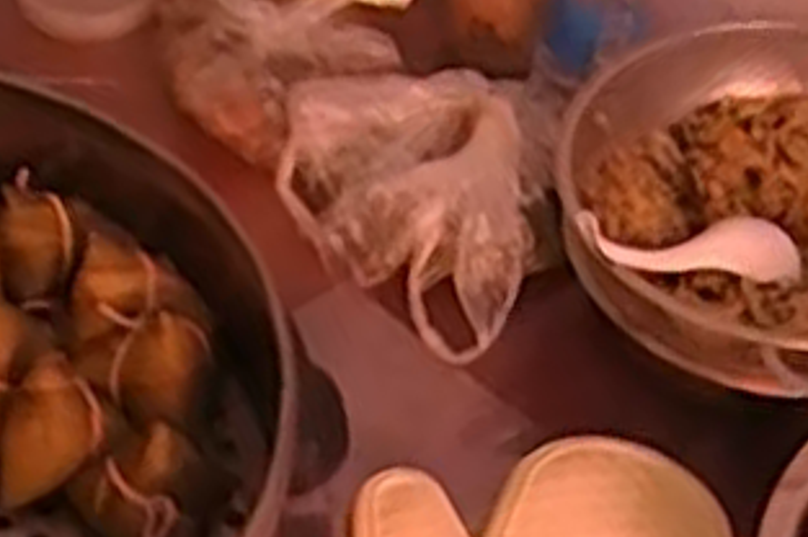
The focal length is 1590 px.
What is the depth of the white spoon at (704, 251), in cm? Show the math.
Opposite edges: (586, 241), (799, 251)
True span across the line of sight ≈ 11.7 cm
Span in pixels = √((799 − 586)² + (251 − 241)²) = 213 px
Distance = focal length × true span ÷ span in pixels = 1590 × 11.7 ÷ 213 = 87.3 cm
